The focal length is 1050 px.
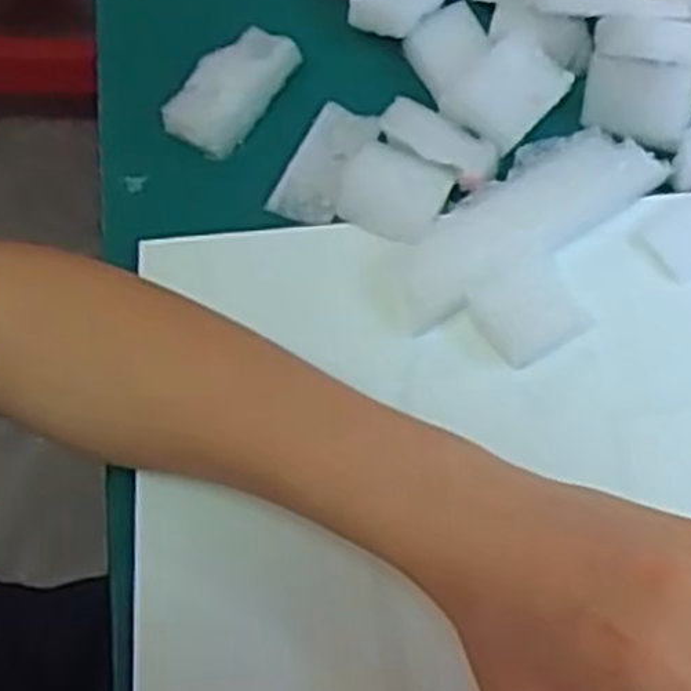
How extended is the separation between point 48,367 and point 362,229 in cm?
12.9

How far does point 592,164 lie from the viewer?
40.3 cm

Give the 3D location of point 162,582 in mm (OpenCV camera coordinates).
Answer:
(-61, 79, 370)

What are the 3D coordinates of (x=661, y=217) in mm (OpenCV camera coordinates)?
(128, -52, 412)

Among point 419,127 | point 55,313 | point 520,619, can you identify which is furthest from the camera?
point 419,127

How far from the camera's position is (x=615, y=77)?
424mm

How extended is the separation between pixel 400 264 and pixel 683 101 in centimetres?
13.5

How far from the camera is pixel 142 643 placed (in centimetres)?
36.6

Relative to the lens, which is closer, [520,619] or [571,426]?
[520,619]

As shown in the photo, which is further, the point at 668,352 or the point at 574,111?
the point at 574,111

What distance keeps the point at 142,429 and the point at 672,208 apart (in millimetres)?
223

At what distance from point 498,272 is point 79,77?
37.64 inches

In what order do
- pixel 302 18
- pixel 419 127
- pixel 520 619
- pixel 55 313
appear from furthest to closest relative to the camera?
pixel 302 18, pixel 419 127, pixel 55 313, pixel 520 619

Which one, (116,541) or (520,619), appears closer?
(520,619)

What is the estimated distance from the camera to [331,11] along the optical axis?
0.458 m

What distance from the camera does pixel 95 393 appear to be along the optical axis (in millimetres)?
357

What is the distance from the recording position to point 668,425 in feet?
1.263

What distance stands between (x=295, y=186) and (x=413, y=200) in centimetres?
5.1

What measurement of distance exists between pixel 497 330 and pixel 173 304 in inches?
4.69

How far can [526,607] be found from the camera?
0.893ft

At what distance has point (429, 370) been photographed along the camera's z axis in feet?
1.311

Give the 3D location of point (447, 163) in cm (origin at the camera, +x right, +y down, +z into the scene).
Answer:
(4.1, -7.3, 41.6)

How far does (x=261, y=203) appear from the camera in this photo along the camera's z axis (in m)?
0.433
